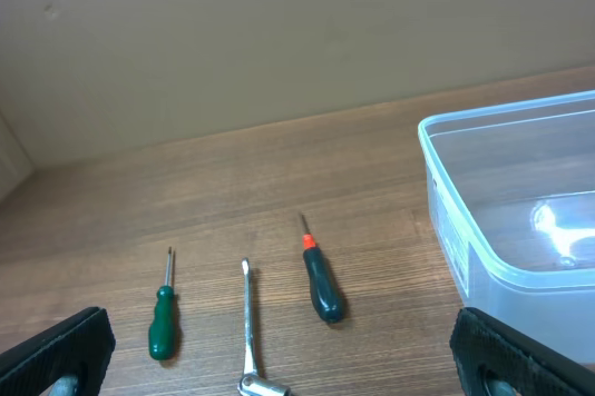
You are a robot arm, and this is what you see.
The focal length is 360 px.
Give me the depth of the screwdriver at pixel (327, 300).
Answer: 27.8 cm
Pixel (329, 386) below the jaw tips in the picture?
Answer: yes
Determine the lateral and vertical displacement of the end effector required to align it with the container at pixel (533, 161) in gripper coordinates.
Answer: right: 21.8 cm and down: 3.9 cm
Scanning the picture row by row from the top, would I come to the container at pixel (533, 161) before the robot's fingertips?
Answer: yes
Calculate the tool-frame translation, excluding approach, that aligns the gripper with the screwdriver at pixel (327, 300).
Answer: right: 3.3 cm and down: 12.2 cm
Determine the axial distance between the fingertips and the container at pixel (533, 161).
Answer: 22.6 cm
